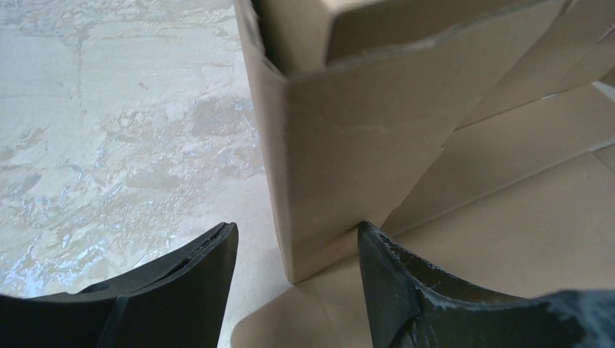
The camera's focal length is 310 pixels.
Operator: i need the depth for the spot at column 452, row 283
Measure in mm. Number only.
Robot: 77
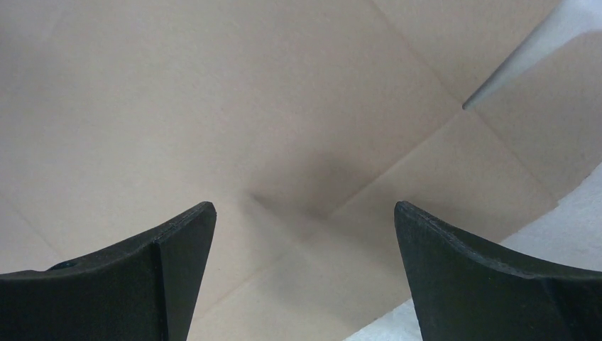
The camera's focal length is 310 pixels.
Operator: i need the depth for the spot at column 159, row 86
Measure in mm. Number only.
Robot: 172
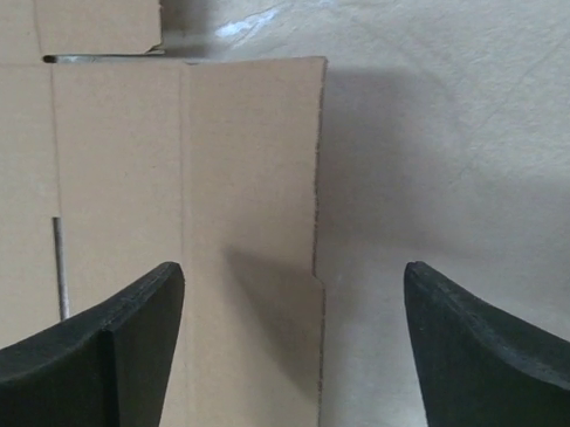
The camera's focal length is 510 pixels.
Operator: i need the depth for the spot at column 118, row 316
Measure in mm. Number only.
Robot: 100
